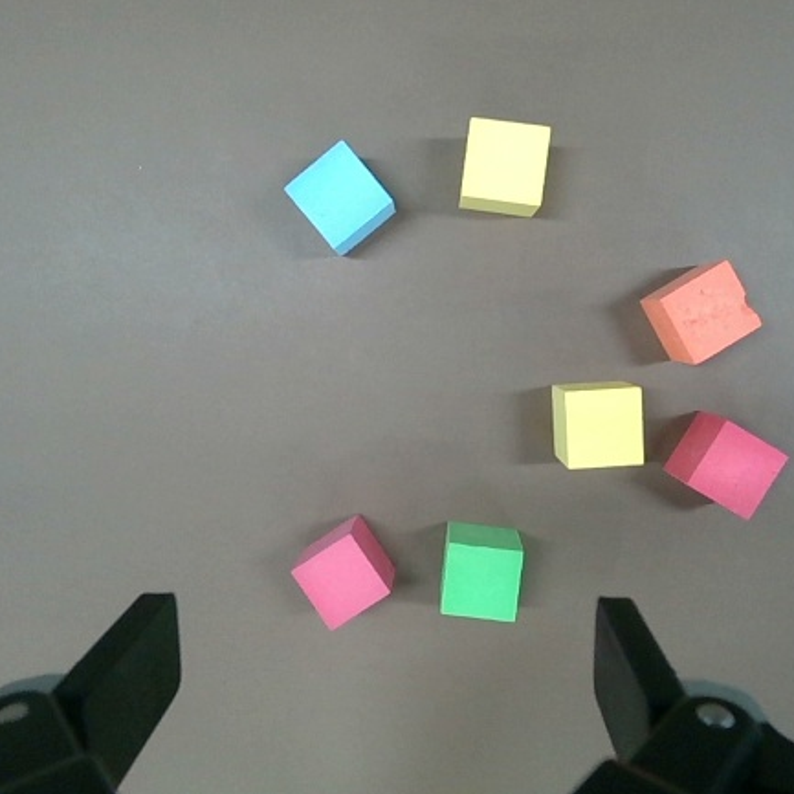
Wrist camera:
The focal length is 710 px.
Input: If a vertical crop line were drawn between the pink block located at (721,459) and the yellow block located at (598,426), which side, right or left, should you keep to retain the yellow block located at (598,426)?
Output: left
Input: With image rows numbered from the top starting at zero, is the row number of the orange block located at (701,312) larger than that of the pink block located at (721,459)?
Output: no
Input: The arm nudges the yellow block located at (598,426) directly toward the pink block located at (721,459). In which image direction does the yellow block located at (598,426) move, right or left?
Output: right
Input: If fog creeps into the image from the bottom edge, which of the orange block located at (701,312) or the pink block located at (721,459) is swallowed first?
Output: the pink block
